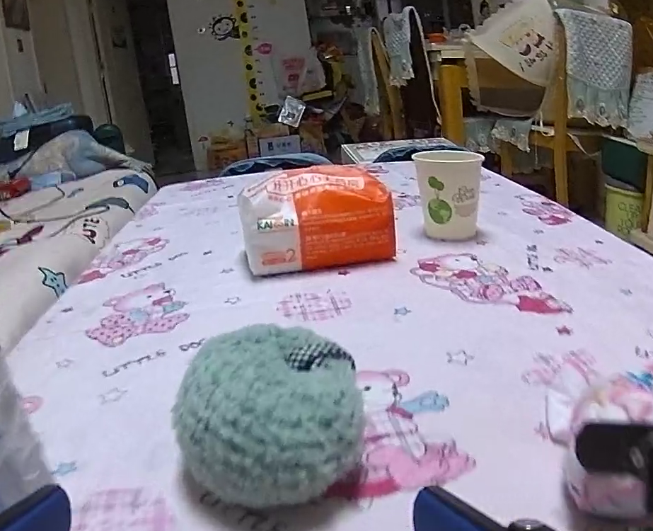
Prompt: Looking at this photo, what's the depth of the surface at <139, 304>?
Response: I'd say 366mm.

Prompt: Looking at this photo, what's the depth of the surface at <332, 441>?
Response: I'd say 161mm.

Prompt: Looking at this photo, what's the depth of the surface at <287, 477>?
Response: I'd say 155mm.

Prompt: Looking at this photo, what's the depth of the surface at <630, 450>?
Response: I'd say 132mm.

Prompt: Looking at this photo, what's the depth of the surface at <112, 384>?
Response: I'd say 263mm.

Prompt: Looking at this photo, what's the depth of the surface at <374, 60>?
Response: I'd say 2246mm.

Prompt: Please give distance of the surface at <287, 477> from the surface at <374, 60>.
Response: Just about 2326mm.

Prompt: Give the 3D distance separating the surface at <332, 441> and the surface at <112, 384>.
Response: Roughly 156mm.

